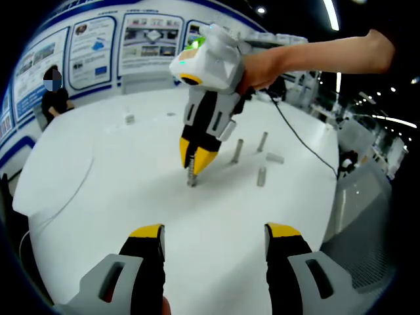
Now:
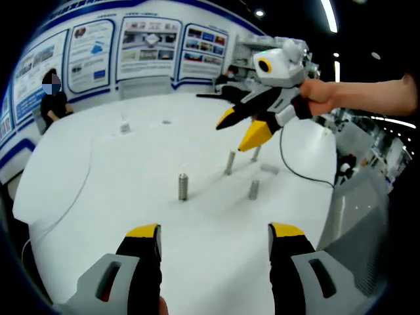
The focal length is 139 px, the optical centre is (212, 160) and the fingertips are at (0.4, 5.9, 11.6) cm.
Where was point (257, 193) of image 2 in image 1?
[264, 179]
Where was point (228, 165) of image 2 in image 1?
[236, 153]
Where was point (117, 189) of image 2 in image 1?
[121, 179]
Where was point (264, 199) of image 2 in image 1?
[271, 186]
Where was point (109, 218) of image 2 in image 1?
[112, 210]
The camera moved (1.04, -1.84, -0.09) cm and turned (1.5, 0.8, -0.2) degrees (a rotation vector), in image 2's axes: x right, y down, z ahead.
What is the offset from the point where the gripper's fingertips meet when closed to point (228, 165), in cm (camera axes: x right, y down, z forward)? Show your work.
In image 1: (236, 153)
Lens distortion: small
Corrected for the turn = (236, 153) rotated by (-1.5, -0.8, 0.2) degrees = (234, 157)
Shift in y = 157 - 165 = -8 px, too small to triangulate
Depth ≈ 30.2 cm
Right of the camera ≈ 3.6 cm
Down from the camera ≈ 1.0 cm
From the fingertips = (right, down, depth) - fingertips = (3.6, 1.0, 30.2) - (0.4, 5.9, 11.6) = (3.2, -4.9, 18.6) cm
Between the fingers? no
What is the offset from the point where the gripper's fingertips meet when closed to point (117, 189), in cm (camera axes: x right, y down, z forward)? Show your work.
In image 1: (121, 179)
Lens distortion: too large to triangulate
Depth ≈ 22.6 cm
Right of the camera ≈ -19.0 cm
Down from the camera ≈ 5.7 cm
From the fingertips = (right, down, depth) - fingertips = (-19.0, 5.7, 22.6) - (0.4, 5.9, 11.6) = (-19.4, -0.2, 11.0) cm
Between the fingers? no
